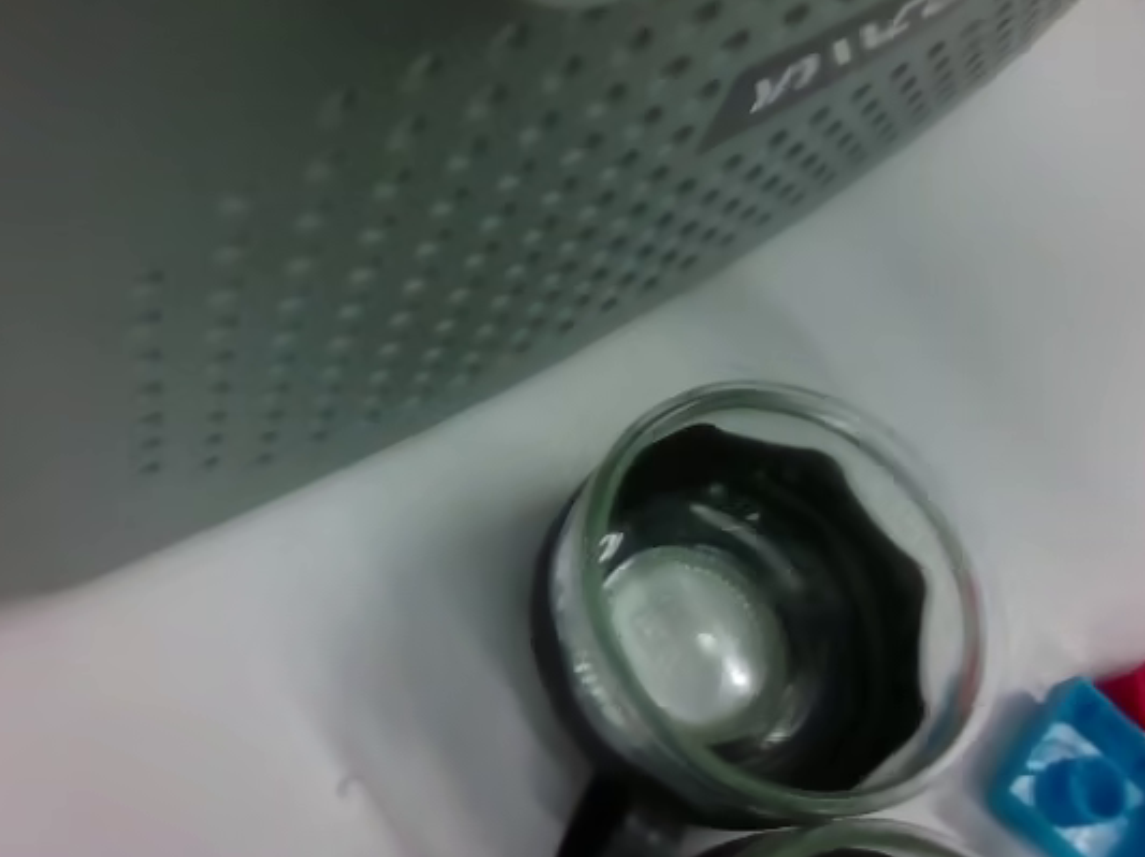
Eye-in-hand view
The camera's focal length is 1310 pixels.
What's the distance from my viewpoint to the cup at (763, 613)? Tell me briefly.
Somewhere near 26.8 cm.

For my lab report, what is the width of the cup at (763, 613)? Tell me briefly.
Maybe 8.4 cm.

